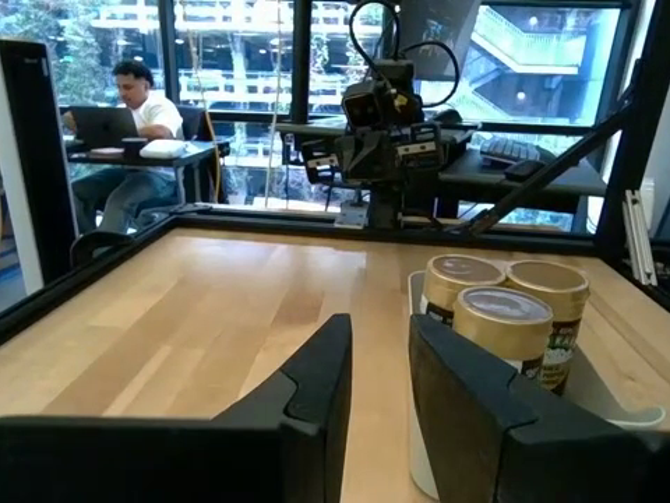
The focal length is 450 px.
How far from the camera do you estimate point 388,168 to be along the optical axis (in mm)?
561

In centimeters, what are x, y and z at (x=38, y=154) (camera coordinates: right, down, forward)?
(-83.5, -27.3, 124.3)

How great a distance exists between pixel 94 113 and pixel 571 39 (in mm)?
3164

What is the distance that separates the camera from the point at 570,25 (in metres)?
3.21

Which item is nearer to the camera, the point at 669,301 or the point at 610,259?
the point at 669,301

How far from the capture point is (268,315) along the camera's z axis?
1.655 feet

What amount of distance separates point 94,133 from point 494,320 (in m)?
2.47

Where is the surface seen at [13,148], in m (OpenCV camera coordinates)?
(-0.875, -0.279, 1.199)

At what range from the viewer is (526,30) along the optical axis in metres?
3.23

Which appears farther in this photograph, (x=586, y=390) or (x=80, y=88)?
(x=80, y=88)

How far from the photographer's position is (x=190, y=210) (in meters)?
0.82

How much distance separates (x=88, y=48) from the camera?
318.5 centimetres

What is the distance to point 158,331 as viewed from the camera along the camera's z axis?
18.09 inches

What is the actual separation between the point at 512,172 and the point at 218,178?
6.202ft

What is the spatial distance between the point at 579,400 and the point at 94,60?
3758mm

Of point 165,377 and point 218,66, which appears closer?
point 165,377

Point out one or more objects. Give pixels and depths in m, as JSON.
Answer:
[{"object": "person", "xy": [133, 97], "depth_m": 2.488}, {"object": "tan jars", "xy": [504, 308], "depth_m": 0.290}]

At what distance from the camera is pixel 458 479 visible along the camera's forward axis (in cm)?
7.2
